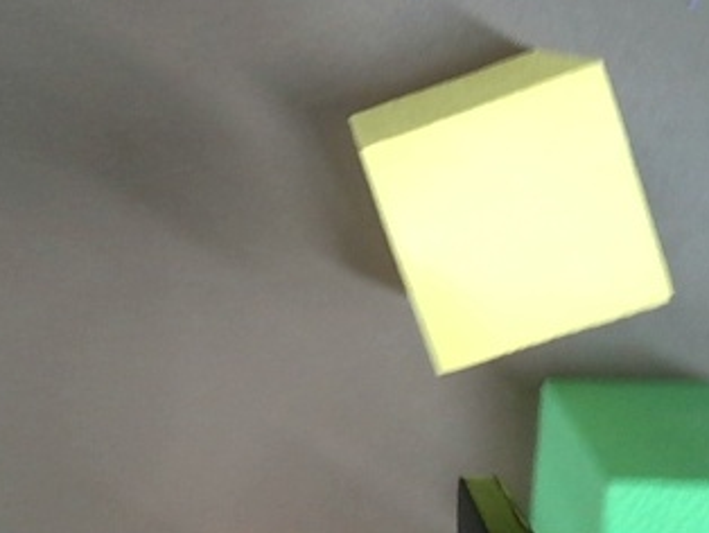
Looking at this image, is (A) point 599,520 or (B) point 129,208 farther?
(B) point 129,208

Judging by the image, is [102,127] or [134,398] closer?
[102,127]

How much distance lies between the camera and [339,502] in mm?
303

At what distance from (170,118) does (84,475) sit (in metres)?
0.125

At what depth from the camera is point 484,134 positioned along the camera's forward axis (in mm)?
212

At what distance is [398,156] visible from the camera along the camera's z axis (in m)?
0.213

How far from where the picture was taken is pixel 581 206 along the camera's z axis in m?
0.218

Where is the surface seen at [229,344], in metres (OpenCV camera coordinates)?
(-0.041, 0.025, 0.284)

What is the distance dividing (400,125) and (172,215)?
87 millimetres

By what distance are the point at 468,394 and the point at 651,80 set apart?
0.114 m

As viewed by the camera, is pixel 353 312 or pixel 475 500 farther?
pixel 353 312

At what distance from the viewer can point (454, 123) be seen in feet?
0.692

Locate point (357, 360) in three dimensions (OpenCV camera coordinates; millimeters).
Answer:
(0, 30, 289)

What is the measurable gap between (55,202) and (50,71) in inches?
1.62

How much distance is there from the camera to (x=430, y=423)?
29.7 cm

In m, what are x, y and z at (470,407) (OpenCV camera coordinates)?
(0.037, 0.045, 0.297)

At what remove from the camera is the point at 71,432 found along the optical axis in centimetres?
29.0

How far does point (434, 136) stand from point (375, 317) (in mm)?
88

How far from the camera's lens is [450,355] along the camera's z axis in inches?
8.99

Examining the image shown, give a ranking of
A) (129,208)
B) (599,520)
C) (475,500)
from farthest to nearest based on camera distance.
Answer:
(129,208)
(599,520)
(475,500)

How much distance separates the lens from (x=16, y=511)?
29.7 centimetres

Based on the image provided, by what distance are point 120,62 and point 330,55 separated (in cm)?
6.4

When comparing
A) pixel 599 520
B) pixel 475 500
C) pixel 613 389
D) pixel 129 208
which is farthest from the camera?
pixel 613 389
